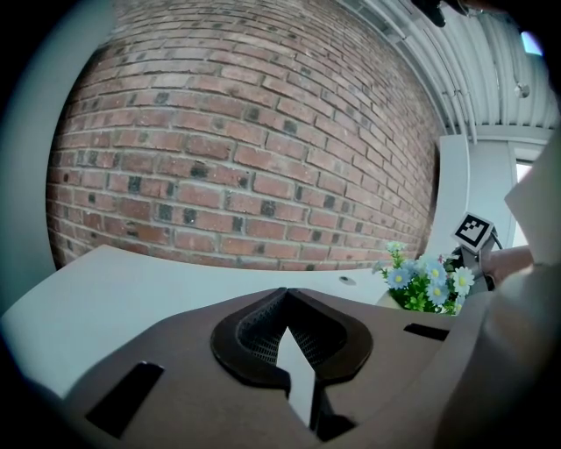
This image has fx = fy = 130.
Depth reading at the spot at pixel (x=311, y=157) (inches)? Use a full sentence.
The spot at pixel (x=311, y=157) is at a depth of 14.1 inches.
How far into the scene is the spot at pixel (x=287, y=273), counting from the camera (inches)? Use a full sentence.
Relative to the camera, the spot at pixel (x=287, y=273) sits at a depth of 14.9 inches.
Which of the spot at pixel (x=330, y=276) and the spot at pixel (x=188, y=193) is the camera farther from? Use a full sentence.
Of the pair the spot at pixel (x=330, y=276) and the spot at pixel (x=188, y=193), the one farther out is the spot at pixel (x=330, y=276).
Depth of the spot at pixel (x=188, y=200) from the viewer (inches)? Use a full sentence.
The range from the camera to the spot at pixel (x=188, y=200) is 11.0 inches.
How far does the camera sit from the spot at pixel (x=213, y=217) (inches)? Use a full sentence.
In camera coordinates, the spot at pixel (x=213, y=217) has a depth of 12.1 inches.
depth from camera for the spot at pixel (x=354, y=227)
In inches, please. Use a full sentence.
Along the camera's viewing axis, the spot at pixel (x=354, y=227) is 18.8 inches out.
